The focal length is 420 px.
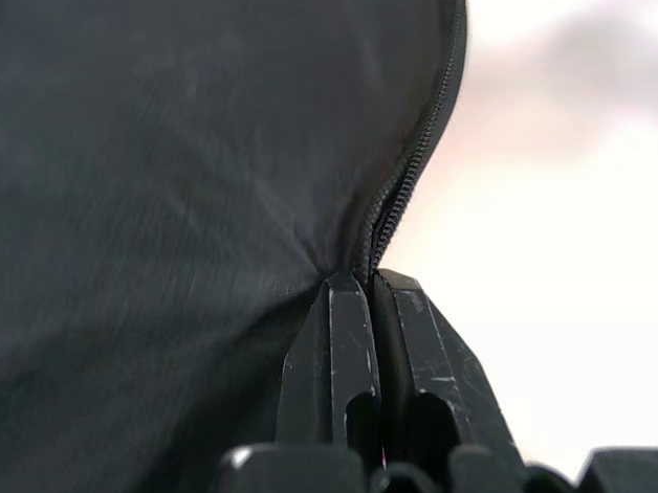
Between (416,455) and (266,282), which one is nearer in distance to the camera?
(416,455)

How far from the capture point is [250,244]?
0.351 feet

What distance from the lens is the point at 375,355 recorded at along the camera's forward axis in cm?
6.7

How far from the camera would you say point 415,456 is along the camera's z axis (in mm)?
63

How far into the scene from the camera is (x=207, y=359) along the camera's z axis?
0.289 ft

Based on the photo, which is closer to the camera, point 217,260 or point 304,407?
point 304,407

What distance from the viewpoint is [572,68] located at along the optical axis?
22.7cm

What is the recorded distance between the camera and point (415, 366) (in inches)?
2.53

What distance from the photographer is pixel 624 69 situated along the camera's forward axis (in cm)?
23.7

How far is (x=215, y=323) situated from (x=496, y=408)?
0.200 ft

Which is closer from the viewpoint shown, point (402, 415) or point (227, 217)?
point (402, 415)

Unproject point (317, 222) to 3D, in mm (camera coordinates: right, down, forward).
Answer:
(-3, -7, 113)

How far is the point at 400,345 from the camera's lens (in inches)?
2.71

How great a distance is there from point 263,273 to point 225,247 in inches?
0.47

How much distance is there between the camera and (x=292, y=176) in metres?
0.12

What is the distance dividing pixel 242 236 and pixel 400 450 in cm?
6.5

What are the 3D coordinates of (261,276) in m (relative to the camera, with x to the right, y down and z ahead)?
(-0.017, 0.008, 0.103)

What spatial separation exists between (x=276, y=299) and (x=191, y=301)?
2.0 centimetres

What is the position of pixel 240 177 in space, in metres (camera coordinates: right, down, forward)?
(-0.025, -0.020, 0.117)

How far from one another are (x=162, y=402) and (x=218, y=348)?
1.5 cm
